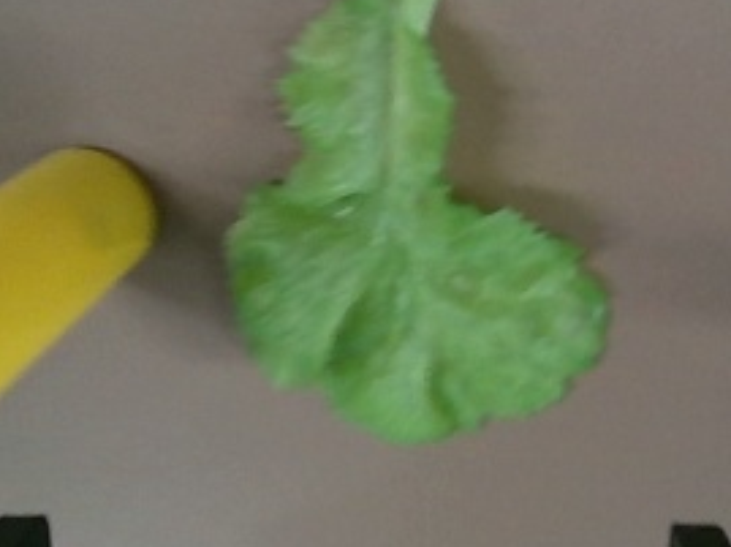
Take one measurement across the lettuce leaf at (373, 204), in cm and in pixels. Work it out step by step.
Actual span: about 14.5 cm
Opposite edges: (296, 40), (477, 427)
Apparent span = sqrt((477 - 296)^2 + (427 - 40)^2) = 427 px
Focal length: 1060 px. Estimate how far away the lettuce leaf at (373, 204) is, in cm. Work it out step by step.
Distance = focal length * actual span / apparent span = 1060 * 14.5 / 427 = 36.0 cm
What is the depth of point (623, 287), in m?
0.342
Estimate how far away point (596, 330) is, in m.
0.339
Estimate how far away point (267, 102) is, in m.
0.343
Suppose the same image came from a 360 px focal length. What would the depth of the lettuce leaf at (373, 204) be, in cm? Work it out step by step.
Distance = focal length * actual span / apparent span = 360 * 14.5 / 427 = 12.2 cm
